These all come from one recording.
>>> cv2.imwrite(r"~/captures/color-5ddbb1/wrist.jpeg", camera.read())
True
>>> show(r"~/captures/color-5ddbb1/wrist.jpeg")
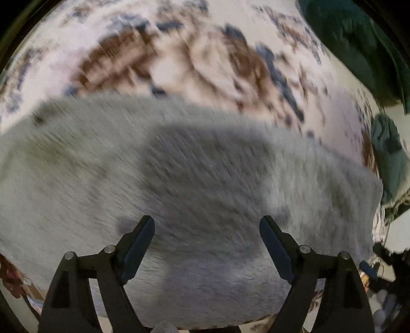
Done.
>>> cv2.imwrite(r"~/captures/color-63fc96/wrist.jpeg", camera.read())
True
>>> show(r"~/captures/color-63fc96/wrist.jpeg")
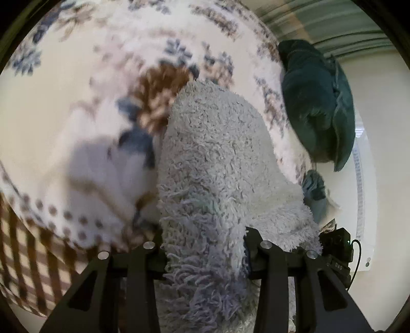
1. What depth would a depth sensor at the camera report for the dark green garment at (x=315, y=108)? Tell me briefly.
Looks like 460 millimeters.
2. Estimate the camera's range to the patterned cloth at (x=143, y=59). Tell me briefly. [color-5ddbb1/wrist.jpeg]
159 millimeters, roughly.
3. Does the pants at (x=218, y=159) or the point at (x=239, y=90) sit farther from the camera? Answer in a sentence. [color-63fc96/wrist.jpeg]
My answer is the point at (x=239, y=90).
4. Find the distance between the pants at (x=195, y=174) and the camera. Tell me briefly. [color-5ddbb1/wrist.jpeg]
Maybe 149 millimeters.
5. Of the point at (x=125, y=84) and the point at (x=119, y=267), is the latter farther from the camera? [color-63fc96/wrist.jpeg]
No
